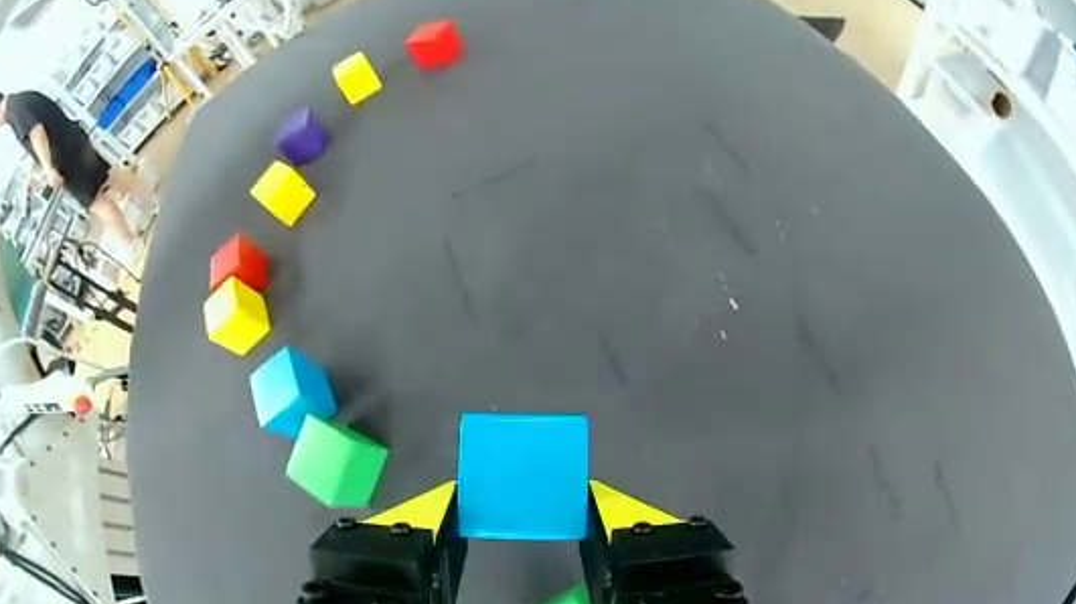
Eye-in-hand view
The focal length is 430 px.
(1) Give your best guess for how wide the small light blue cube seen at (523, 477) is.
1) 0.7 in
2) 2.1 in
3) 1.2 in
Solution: 3
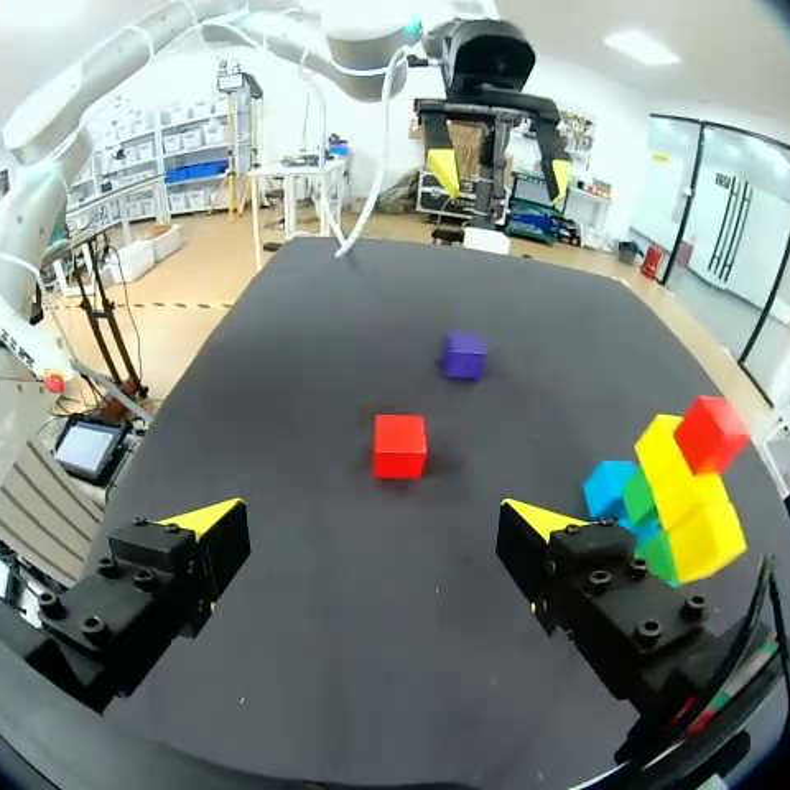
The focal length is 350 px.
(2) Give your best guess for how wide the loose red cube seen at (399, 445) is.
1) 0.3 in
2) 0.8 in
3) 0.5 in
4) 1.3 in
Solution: 4
